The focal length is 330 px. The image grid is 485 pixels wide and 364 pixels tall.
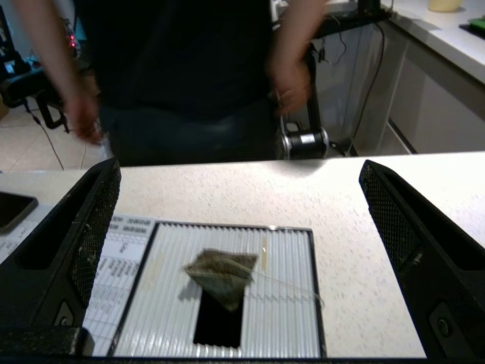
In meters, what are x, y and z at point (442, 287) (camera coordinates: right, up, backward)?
(0.051, -0.027, -0.089)

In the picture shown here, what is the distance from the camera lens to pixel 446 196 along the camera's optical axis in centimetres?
51.7

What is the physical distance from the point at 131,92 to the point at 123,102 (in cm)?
3.0

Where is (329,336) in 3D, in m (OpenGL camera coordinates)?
(0.093, -0.166, -0.361)

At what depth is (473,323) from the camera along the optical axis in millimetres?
78

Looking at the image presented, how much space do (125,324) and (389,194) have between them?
0.187 m

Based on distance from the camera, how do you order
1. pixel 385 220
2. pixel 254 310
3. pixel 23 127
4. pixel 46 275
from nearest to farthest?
pixel 46 275 → pixel 385 220 → pixel 254 310 → pixel 23 127

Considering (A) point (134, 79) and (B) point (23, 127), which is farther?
(B) point (23, 127)

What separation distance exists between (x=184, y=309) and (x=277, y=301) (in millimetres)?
64

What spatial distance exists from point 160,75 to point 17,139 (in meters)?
2.101

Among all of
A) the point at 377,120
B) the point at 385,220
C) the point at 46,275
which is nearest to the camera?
the point at 46,275

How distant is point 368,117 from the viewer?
5.594 feet

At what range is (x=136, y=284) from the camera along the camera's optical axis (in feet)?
0.803

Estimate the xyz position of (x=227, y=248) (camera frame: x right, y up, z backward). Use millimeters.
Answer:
(-13, -53, -265)

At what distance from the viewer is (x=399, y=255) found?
0.359ft

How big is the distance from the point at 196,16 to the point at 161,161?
29.2 centimetres

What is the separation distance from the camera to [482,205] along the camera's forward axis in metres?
0.500

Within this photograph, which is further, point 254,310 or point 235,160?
point 235,160

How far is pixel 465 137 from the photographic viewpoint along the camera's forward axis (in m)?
1.020

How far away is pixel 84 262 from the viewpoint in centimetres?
8.7

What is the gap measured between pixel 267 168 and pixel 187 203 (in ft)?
0.511

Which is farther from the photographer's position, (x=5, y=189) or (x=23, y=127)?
(x=23, y=127)

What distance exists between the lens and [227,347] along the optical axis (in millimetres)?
203
